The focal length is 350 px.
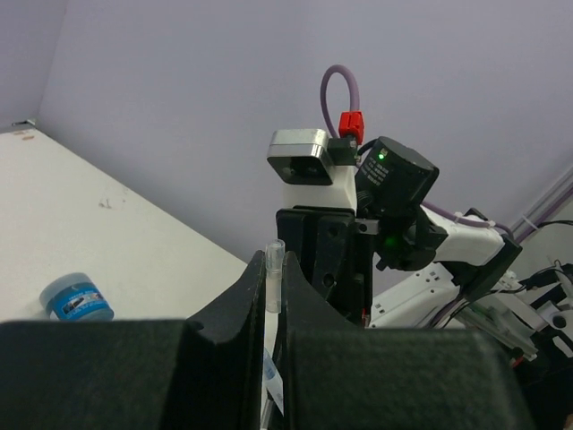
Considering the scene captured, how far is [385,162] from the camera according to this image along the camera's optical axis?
29.8 centimetres

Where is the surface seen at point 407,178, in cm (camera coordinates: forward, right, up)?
(30.0, 10.0, 3.3)

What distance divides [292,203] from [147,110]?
63.2 centimetres

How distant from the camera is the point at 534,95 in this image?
0.617 meters

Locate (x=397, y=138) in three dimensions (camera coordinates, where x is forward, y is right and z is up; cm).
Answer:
(68.8, 20.9, 15.6)

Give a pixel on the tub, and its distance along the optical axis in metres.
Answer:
(79, 298), 0.441 metres

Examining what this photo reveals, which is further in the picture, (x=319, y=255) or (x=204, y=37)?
(x=204, y=37)

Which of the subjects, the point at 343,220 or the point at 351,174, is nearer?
the point at 343,220

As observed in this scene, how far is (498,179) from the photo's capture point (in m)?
0.684

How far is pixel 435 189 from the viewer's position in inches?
27.95

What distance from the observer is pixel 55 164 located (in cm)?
71.5

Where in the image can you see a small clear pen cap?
(274, 276)

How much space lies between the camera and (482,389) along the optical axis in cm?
3.1

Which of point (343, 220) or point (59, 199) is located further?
point (59, 199)

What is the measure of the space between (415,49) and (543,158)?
317 millimetres

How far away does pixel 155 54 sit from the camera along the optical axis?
0.720 meters

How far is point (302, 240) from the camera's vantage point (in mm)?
249

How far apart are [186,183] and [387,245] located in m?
0.581

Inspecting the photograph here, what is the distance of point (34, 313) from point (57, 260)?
4.15 inches
